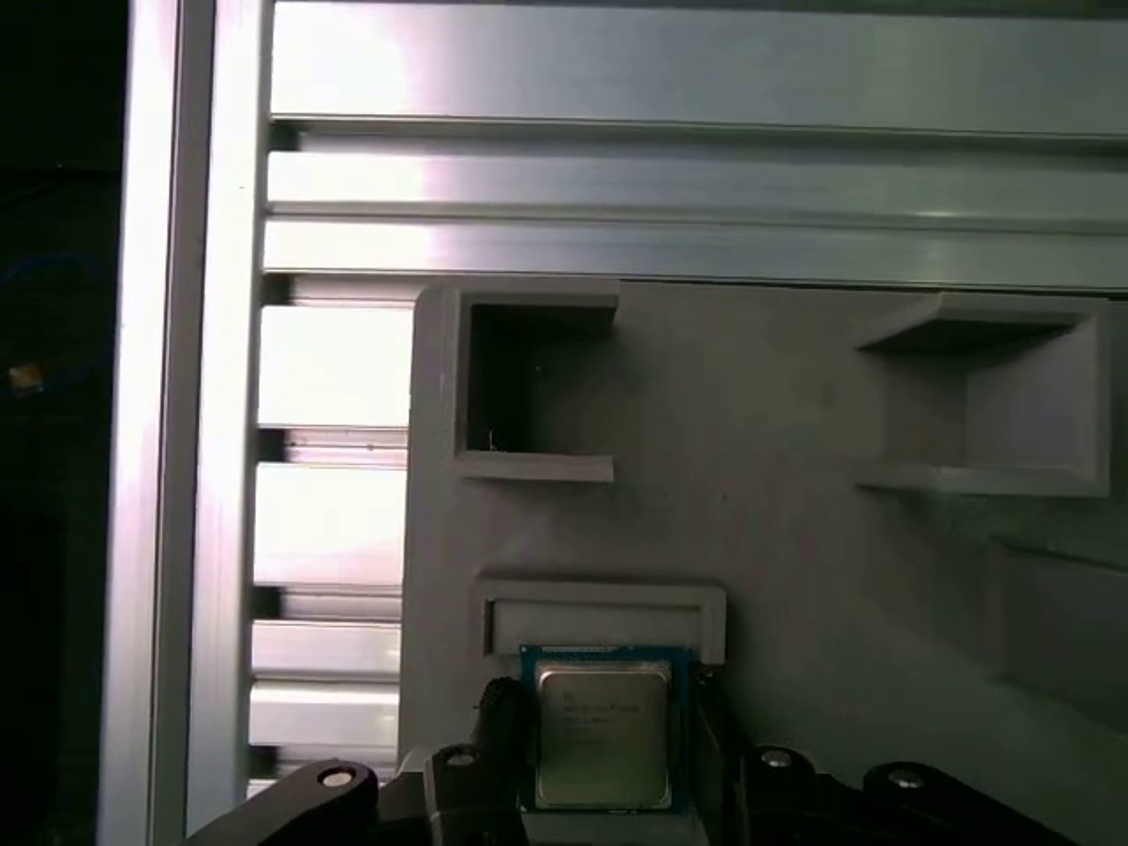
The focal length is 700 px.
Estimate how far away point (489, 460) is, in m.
0.130
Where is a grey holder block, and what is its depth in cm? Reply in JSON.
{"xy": [996, 379], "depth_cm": 15.5}
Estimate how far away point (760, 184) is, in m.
0.179
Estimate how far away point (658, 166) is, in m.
0.179
